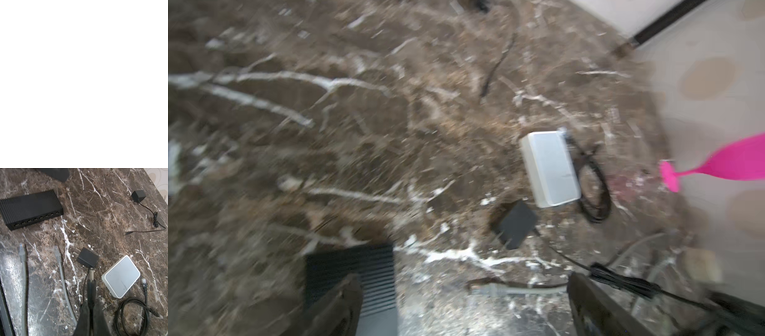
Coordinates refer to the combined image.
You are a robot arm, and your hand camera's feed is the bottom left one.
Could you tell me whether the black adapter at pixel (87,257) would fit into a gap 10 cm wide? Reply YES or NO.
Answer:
YES
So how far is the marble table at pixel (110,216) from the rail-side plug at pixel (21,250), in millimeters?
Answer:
Around 287 mm
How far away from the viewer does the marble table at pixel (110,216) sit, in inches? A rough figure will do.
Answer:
Around 14 in
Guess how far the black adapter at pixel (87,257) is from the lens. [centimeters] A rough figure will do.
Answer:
Around 25 cm
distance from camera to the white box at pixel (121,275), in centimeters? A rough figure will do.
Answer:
Around 26 cm
